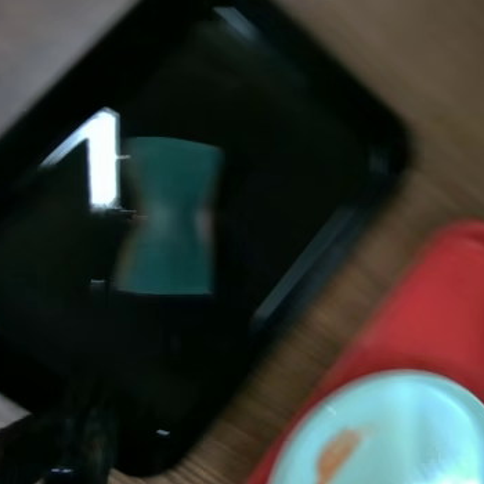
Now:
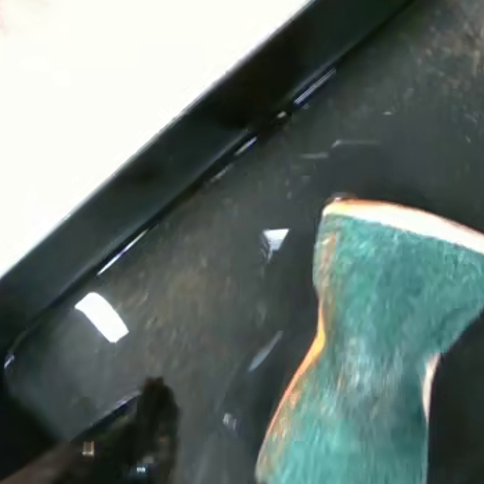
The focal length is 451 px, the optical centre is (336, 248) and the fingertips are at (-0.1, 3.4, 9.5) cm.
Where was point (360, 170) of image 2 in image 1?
[145, 127]
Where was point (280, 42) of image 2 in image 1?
[84, 61]
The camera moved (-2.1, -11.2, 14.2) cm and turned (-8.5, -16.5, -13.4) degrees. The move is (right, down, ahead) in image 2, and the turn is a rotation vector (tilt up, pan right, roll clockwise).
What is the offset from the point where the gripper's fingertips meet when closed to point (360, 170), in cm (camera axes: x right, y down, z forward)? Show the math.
Match in image 1: (145, 127)
Lens distortion: small
With the camera's turn undone = (145, 127) rotated by (8.5, 16.5, 13.4) degrees = (317, 36)
Disparity in y = 36 - 170 = -134 px
Pixels from centre = 36 - 248 = -212 px
Depth = (focal length * move down - pixels from centre * move ahead) / disparity = (451 * (-11.2) - (-212) * 14.2) / (-134) = (-5051.2 - (-3010.4)) / (-134) = -2040.8 / (-134) = 15.2 cm
Right of the camera = (x - centre x) * depth / focal length = (360 - 336) * 15.2 / 451 = 0.8 cm
Down from the camera = (y - centre y) * depth / focal length = (170 - 248) * 15.2 / 451 = -2.6 cm
From the fingertips = (right, down, depth) - fingertips = (0.8, -2.6, 15.2) - (-0.1, 3.4, 9.5) = (0.9, -6.0, 5.7) cm
Would closing now pinch that exact spot? no
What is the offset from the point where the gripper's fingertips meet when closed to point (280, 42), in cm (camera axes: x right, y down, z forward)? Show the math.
Match in image 1: (84, 61)
Lens distortion: small
With the camera's turn undone = (84, 61) rotated by (8.5, 16.5, 13.4) degrees = (275, -39)
Disparity in y = -39 - 42 = -81 px
Pixels from centre = -39 - 248 = -287 px
Depth = (focal length * move down - pixels from centre * move ahead) / disparity = (451 * (-11.2) - (-287) * 14.2) / (-81) = (-5051.2 - (-4075.4)) / (-81) = -975.8 / (-81) = 12.0 cm
Right of the camera = (x - centre x) * depth / focal length = (280 - 336) * 12.0 / 451 = -1.5 cm
Down from the camera = (y - centre y) * depth / focal length = (42 - 248) * 12.0 / 451 = -5.5 cm
From the fingertips = (right, down, depth) - fingertips = (-1.5, -5.5, 12.0) - (-0.1, 3.4, 9.5) = (-1.4, -8.9, 2.5) cm
Would closing now pinch that exact spot? no
